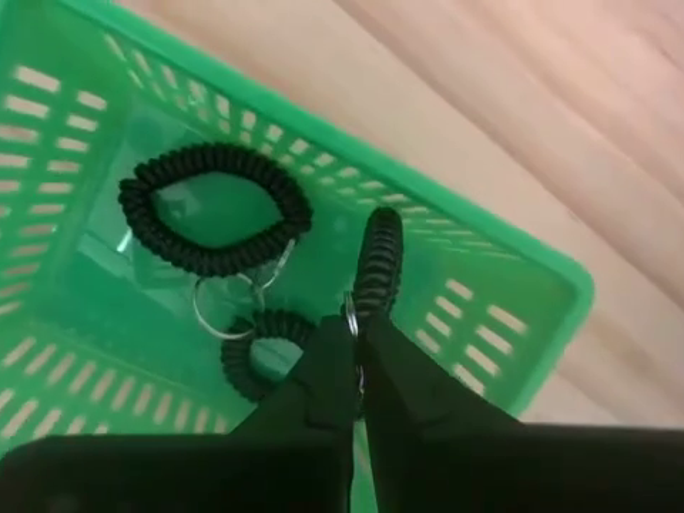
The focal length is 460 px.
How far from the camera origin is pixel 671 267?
0.195m

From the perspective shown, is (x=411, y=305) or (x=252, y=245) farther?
(x=411, y=305)

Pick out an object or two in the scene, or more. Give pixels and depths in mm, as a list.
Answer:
- black spring keychain (217, 211): 155 mm

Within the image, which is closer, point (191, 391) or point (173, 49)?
point (173, 49)

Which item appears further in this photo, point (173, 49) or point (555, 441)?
point (173, 49)

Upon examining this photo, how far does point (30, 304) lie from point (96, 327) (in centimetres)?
2.2

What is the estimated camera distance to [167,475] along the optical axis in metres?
0.034

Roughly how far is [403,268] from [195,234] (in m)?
0.075

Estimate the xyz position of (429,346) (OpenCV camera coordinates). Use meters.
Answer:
(0.031, 0.032, 0.165)

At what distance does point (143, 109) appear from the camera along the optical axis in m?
0.143

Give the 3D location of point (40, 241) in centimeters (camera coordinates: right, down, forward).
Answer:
(-9.5, -0.5, 13.8)

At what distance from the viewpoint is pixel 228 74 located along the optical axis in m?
0.097

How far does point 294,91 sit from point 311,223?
0.146ft

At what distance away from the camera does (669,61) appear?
0.176 metres

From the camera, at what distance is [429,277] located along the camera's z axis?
0.172 m

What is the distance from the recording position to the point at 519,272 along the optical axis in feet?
0.433

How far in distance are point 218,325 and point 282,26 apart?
0.342 feet

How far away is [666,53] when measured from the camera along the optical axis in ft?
0.574
